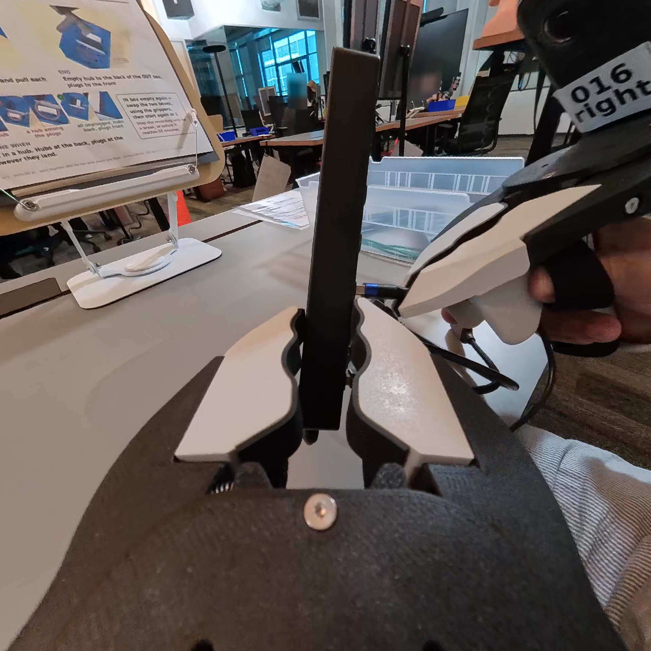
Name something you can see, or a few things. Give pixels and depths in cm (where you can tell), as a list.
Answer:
- table (105, 370): 28.5 cm
- white stand (141, 260): 48.0 cm
- clear bin (440, 200)
- plug (375, 290): 13.3 cm
- hub (340, 218): 12.1 cm

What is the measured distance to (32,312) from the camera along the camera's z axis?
0.399 metres

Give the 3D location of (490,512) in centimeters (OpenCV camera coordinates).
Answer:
(3.2, 3.7, 5.4)

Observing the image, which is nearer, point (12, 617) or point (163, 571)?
point (163, 571)

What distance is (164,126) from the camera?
15.03 inches

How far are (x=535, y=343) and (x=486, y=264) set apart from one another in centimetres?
19.3

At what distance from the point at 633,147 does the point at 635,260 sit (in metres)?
0.049

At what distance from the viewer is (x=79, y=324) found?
36.3cm

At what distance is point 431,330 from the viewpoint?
283 mm

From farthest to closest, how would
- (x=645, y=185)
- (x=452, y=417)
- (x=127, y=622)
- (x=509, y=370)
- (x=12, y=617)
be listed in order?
(x=509, y=370), (x=12, y=617), (x=645, y=185), (x=452, y=417), (x=127, y=622)

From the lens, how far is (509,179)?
6.71 inches

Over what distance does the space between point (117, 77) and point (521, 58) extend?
1884 millimetres

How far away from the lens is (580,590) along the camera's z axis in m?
0.044

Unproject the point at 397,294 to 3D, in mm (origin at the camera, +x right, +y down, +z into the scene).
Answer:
(36, -15, 135)

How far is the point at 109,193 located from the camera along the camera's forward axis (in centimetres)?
33.8

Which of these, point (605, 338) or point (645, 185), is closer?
point (645, 185)

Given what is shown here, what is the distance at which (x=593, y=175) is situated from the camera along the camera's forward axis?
0.121m

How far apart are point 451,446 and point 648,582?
0.236 m
